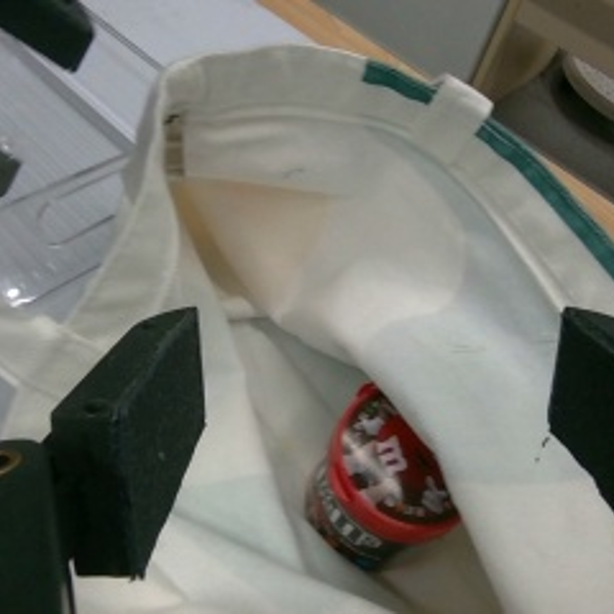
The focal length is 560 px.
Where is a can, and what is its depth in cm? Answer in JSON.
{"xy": [379, 505], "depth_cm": 21.2}
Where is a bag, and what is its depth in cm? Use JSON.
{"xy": [374, 244], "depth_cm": 28.7}
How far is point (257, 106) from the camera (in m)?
0.229
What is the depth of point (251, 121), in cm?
23.4
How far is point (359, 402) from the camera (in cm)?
23.7
